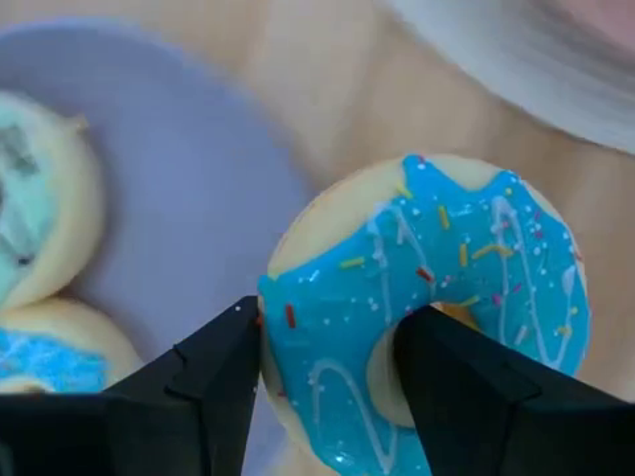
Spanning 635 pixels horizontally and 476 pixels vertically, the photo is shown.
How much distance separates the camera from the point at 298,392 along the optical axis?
91 mm

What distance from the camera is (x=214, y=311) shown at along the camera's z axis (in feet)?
0.56

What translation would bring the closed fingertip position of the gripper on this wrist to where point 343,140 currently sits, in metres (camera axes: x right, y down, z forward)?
(0.006, -0.057, 0.052)

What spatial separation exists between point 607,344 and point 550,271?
91 mm

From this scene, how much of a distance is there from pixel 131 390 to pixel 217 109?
0.364 feet

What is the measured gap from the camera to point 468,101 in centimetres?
15.6

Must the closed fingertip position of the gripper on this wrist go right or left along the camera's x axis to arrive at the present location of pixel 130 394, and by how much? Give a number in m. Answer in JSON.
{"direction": "left", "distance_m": 0.029}

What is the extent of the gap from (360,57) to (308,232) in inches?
3.67

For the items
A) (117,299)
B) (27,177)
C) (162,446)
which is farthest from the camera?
(117,299)

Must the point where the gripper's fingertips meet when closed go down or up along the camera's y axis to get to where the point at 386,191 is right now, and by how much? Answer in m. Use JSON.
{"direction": "up", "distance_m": 0.031}

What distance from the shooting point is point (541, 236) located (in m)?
0.09

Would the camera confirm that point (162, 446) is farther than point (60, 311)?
No

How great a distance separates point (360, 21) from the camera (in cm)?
15.6

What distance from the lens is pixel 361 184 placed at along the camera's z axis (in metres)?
0.09

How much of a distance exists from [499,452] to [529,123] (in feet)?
0.41

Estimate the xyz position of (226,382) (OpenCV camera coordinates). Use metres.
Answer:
(-0.015, 0.024, 0.070)

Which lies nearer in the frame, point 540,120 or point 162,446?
point 162,446

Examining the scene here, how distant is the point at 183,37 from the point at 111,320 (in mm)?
116

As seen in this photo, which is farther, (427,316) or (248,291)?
(248,291)

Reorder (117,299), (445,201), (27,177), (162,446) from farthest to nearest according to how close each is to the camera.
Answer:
(117,299) → (27,177) → (445,201) → (162,446)

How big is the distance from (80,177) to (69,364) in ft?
0.22

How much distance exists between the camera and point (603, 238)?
15.7 cm

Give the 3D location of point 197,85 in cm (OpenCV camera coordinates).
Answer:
(-4.1, -5.2, 14.5)

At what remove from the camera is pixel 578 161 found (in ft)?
0.51

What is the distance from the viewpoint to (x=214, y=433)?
0.06 metres

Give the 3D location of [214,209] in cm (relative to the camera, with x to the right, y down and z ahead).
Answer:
(-4.0, -1.1, 16.4)

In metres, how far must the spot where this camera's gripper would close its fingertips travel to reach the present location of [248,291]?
0.06
